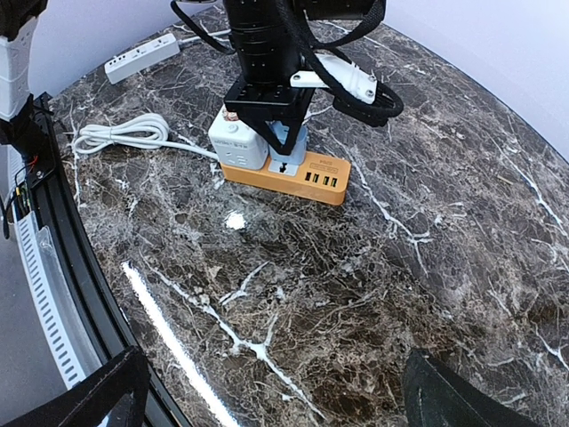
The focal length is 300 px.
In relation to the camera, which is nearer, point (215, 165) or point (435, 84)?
point (215, 165)

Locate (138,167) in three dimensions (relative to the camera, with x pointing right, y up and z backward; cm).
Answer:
(-20.4, 6.9, -41.8)

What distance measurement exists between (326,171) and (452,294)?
0.693 feet

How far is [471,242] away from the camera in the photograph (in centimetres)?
33.3

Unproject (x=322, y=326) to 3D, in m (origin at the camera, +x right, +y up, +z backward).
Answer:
(0.049, -0.119, -0.306)

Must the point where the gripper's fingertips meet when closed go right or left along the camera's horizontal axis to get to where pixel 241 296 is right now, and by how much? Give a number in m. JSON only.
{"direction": "left", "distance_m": 0.039}

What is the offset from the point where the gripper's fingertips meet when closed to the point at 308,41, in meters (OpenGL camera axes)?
(0.026, 0.192, -0.126)

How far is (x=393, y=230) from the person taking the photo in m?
0.349

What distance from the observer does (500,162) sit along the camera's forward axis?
1.259 feet

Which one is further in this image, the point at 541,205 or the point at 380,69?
the point at 380,69

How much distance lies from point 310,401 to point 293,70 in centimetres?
31.8

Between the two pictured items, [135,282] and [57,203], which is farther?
[57,203]

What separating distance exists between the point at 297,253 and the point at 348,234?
2.57 inches

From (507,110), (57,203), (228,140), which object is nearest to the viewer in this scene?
(228,140)

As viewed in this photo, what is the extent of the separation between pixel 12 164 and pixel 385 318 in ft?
2.310

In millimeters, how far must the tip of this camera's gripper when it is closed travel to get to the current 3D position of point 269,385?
226

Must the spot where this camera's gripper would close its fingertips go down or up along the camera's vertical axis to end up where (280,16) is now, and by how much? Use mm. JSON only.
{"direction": "up", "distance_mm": 203}

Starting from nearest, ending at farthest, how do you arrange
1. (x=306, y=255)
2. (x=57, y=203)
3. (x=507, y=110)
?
(x=306, y=255) < (x=57, y=203) < (x=507, y=110)

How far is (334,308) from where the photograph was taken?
1.031 feet

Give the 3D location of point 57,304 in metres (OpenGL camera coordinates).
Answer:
(-0.295, -0.122, -0.326)

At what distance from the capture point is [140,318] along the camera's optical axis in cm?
32.0

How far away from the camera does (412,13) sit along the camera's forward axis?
0.510 meters

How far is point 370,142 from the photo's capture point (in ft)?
1.343

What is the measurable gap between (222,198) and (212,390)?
230 millimetres

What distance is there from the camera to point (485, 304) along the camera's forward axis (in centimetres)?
29.7

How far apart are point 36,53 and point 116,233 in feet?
1.737

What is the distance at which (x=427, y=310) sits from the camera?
0.996ft
